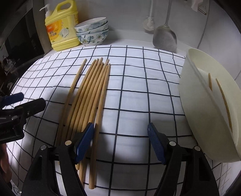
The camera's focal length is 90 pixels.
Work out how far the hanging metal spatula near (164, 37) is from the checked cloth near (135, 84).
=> 0.229 m
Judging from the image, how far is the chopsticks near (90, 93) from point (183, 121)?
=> 0.170 m
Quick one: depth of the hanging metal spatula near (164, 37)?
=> 0.230 m
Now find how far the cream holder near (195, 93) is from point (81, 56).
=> 0.285 m
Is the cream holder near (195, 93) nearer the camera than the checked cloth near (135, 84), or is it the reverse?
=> the cream holder
